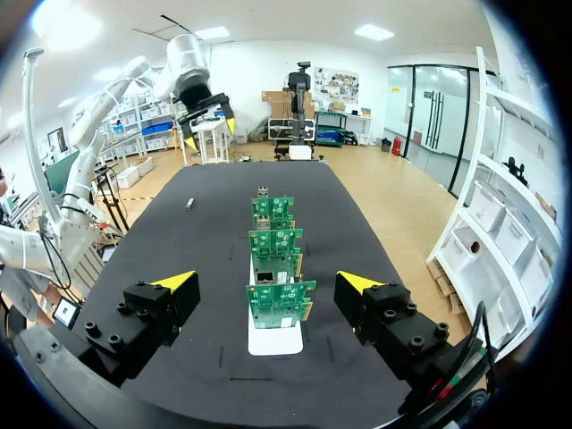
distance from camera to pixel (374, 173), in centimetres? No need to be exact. 258 cm
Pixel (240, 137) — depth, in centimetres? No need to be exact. 395 cm
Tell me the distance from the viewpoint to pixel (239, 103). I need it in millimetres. 3673 mm
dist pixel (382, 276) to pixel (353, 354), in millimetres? 171 mm
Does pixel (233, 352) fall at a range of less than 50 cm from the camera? yes
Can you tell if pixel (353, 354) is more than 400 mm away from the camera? no
